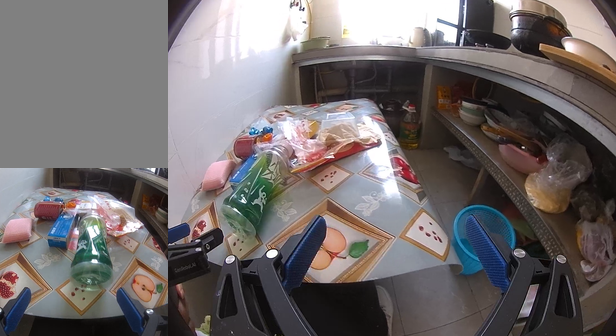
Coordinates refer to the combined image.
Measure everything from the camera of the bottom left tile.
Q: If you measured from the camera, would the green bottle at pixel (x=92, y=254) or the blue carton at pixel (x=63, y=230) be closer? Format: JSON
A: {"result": "green bottle"}
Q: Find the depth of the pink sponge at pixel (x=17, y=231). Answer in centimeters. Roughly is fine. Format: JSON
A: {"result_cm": 25}
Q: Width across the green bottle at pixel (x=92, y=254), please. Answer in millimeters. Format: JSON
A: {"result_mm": 56}
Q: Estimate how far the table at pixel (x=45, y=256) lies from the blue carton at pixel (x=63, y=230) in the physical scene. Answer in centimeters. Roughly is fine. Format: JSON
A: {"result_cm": 8}
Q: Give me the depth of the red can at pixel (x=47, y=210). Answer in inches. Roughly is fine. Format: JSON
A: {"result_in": 11}
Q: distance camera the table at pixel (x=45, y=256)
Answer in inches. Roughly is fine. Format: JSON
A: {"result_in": 9}
